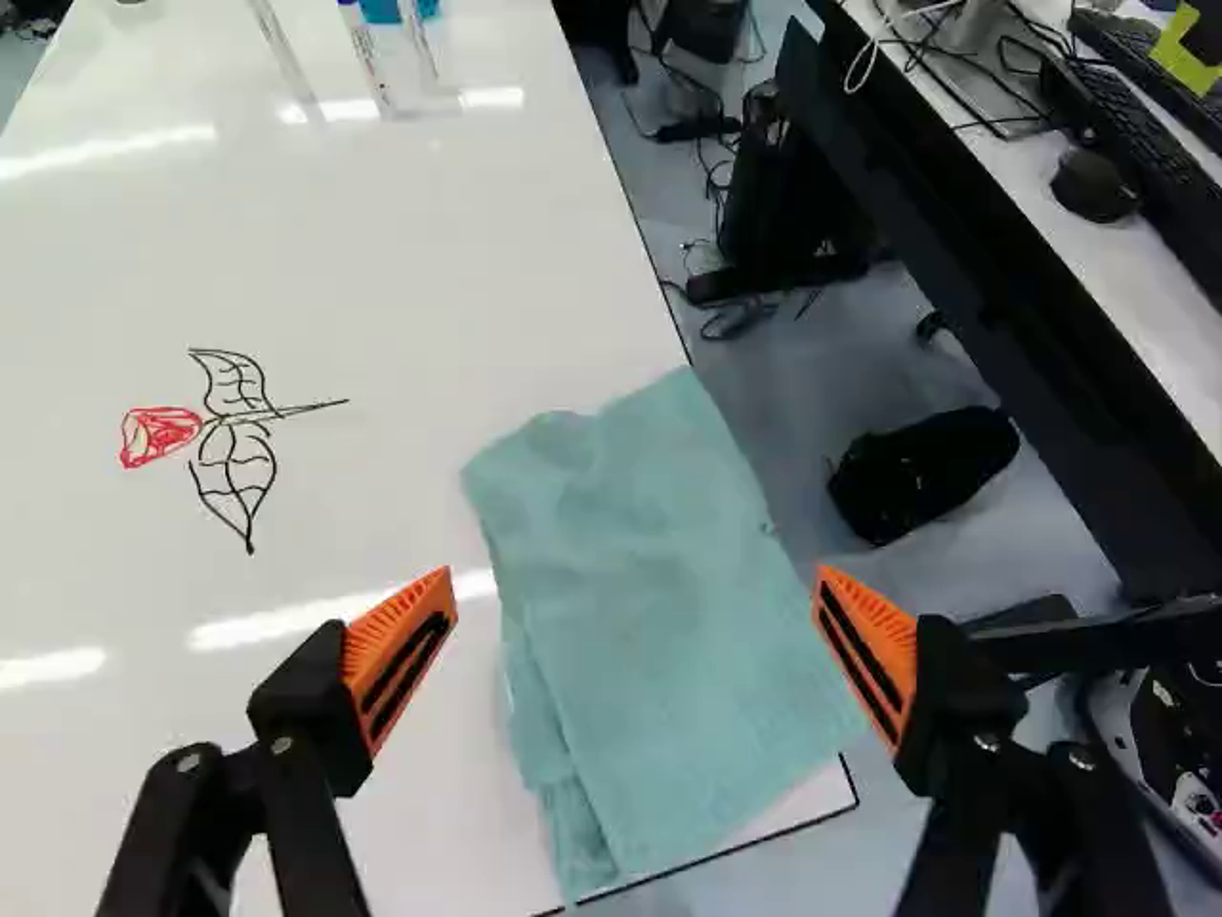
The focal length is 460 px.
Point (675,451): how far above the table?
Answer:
29 mm
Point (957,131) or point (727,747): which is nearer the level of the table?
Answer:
Point (957,131)
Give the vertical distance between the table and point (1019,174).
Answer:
0 mm
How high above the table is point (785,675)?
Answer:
22 mm
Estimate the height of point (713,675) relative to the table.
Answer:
22 mm
